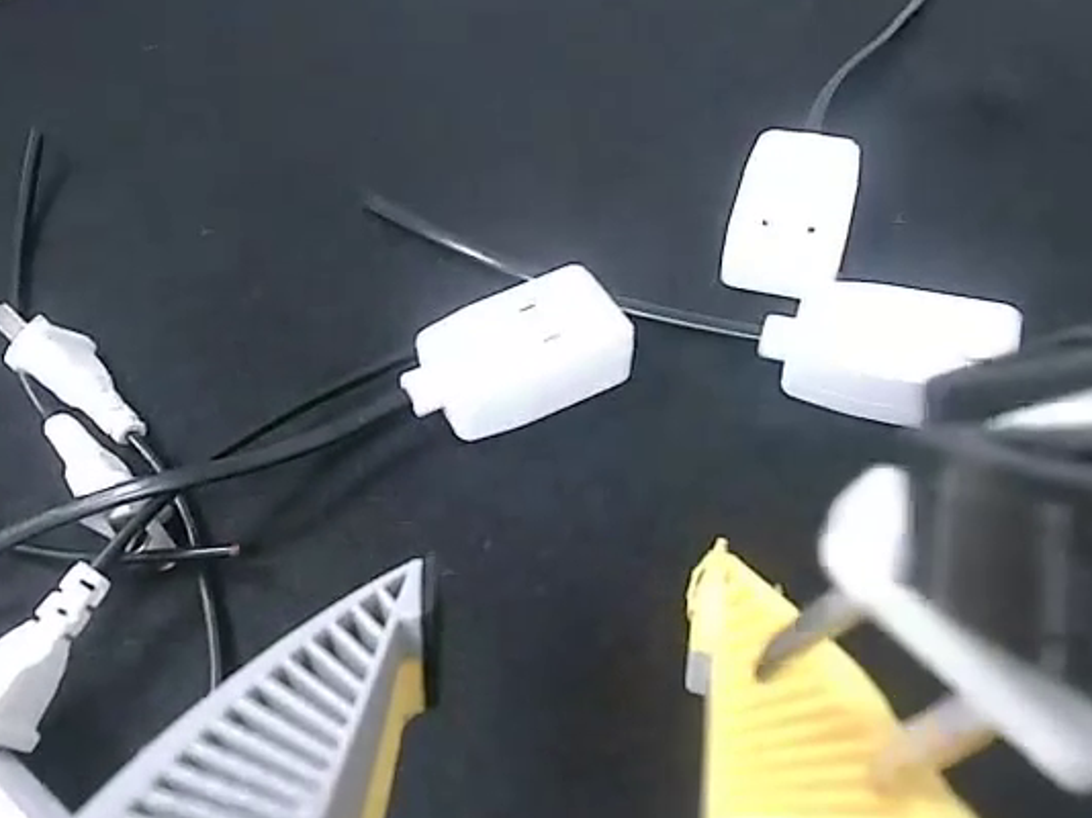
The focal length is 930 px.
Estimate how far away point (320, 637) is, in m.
0.106
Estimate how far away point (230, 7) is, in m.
0.357
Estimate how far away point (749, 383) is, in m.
0.242
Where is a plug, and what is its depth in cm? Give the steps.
Position in the image: (544, 344)
Opposite edges: (412, 400), (622, 313)
Apparent size = √((622 - 412)² + (400 - 313)²) = 227 px
Physical size ≈ 5.7 cm
Distance = focal length × physical size / apparent size = 930 × 5.7 / 227 = 23.4 cm
